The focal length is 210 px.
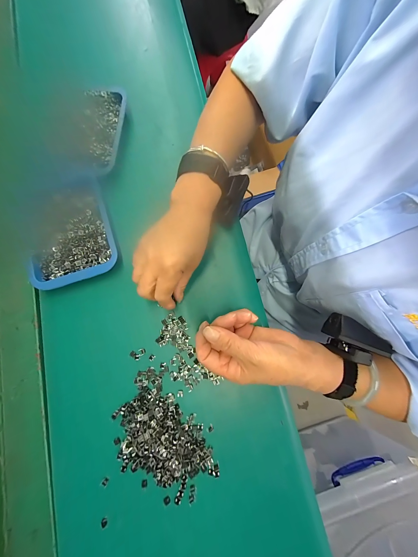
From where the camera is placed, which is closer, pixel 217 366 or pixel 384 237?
pixel 384 237

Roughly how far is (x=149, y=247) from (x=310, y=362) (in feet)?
0.707

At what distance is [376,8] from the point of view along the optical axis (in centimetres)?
15.2

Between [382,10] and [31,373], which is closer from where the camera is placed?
[382,10]

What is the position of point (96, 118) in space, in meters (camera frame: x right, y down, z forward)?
(-0.165, -0.235, 0.313)

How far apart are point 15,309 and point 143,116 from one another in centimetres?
35.0

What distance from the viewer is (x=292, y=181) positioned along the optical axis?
0.266 metres

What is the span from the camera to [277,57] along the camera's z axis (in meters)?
0.210

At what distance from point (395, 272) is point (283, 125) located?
21.7 centimetres

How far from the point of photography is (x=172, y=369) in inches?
10.99

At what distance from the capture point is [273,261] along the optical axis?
39.7 cm

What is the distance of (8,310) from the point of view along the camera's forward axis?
0.945 feet

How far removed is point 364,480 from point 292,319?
1.822 ft

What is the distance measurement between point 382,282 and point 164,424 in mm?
279

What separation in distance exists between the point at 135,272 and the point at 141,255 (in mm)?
24

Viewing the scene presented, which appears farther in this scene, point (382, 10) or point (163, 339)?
point (163, 339)

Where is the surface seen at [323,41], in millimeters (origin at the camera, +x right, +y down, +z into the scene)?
(97, -201, 181)

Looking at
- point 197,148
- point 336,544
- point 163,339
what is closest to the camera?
point 197,148

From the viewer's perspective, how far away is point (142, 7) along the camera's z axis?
0.400 meters

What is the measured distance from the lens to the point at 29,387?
10.67 inches

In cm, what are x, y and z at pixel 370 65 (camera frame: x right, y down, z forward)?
(12.1, -16.0, 16.0)

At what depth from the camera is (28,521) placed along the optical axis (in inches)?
9.59

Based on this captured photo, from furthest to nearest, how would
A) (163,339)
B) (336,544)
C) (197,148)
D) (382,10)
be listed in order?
(336,544) → (163,339) → (197,148) → (382,10)
